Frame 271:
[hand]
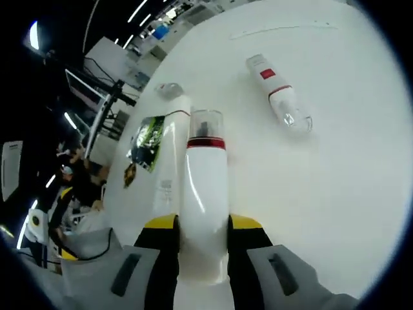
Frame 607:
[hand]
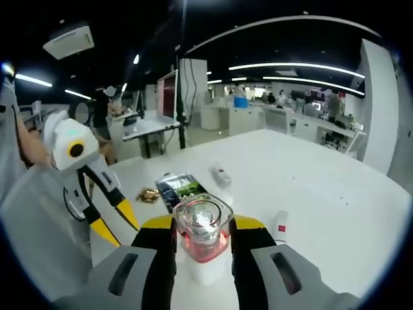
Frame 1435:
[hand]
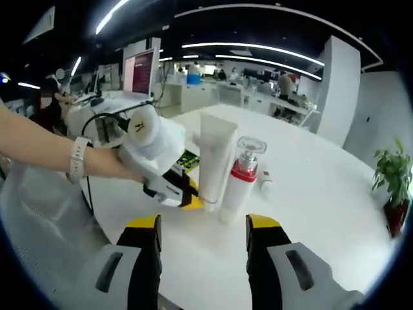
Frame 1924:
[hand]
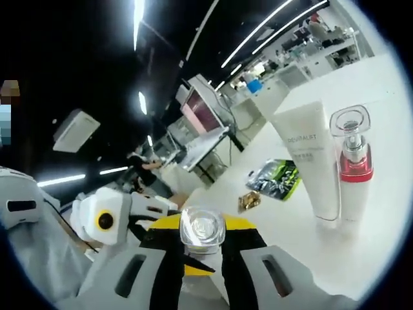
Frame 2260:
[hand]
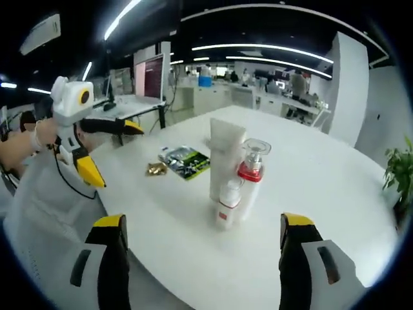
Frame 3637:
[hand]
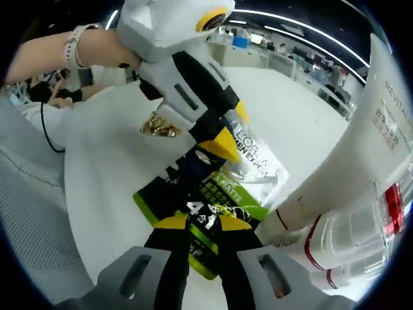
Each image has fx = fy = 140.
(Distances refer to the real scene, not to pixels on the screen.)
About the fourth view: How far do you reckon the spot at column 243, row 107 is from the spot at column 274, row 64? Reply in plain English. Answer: My estimate is 265.6 cm.
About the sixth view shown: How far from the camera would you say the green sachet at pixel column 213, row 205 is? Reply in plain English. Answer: Depth: 13.2 cm.
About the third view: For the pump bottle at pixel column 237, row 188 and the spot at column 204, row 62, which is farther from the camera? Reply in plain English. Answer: The spot at column 204, row 62 is further.
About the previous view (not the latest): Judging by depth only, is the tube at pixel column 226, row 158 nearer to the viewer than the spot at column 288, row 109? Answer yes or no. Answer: Yes
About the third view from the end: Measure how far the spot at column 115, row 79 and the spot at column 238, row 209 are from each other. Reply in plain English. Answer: Around 296.9 cm, point to point.
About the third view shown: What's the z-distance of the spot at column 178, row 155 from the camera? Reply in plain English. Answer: Depth: 15.8 cm.
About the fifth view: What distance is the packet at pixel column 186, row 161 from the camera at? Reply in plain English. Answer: 42.5 cm or so.
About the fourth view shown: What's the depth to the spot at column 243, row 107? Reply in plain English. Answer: Depth: 341.7 cm.
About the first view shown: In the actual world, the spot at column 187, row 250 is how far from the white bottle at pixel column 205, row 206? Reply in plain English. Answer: I'd say 3.8 cm.
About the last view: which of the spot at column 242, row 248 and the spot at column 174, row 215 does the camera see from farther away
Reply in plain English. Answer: That would be the spot at column 174, row 215.
